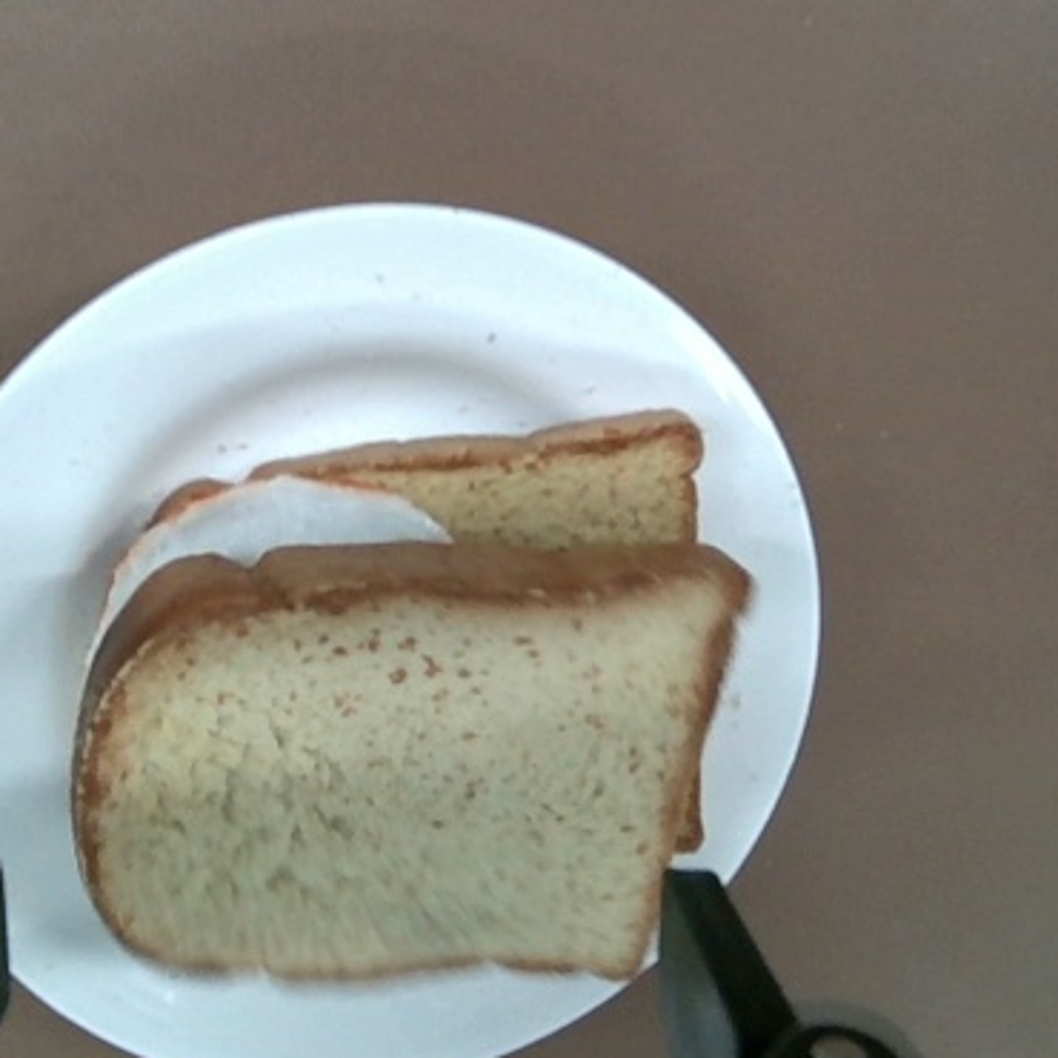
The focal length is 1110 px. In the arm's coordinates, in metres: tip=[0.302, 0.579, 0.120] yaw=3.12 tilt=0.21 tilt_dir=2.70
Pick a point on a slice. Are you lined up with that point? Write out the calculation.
Slice: at (367, 759)
Spot straight below the gripper: (305, 754)
Error right in the picture ≈ 0.011 m
Error up in the picture ≈ -0.003 m
Picture right, in the arm's axes = (cos(yaw), sin(yaw)) = (cos(3.12), sin(3.12)) = (-1.000, 0.022)
Picture up, in the arm's axes = (-sin(yaw), cos(yaw)) = (-0.022, -1.000)
Move = error right · picture right + error up · picture up = 0.011 · (-1.000, 0.022) + (-0.003) · (-0.022, -1.000) = (-0.011, 0.003) m
Target = tip + move = (0.302, 0.579) + (-0.011, 0.003) = (0.291, 0.582) m
Distance to move = √((-0.011)² + 0.003²) = 0.011 m
Lined up (within 0.02 m)? 0.011 < 0.02, so yes
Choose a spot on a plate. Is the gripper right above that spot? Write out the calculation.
Plate: at (324, 330)
Spot straight below the gripper: (305, 754)
Error right in the picture ≈ 0.011 m
Error up in the picture ≈ 0.077 m
Picture right, in the arm's axes = (cos(yaw), sin(yaw)) = (cos(3.12), sin(3.12)) = (-1.000, 0.022)
Picture up, in the arm's axes = (-sin(yaw), cos(yaw)) = (-0.022, -1.000)
Move = error right · picture right + error up · picture up = 0.011 · (-1.000, 0.022) + 0.077 · (-0.022, -1.000) = (-0.013, -0.077) m
Target = tip + move = (0.302, 0.579) + (-0.013, -0.077) = (0.289, 0.502) m
Distance to move = √((-0.013)² + (-0.077)²) = 0.078 m
Lined up (within 0.02 m)? 0.078 ≥ 0.02, so no
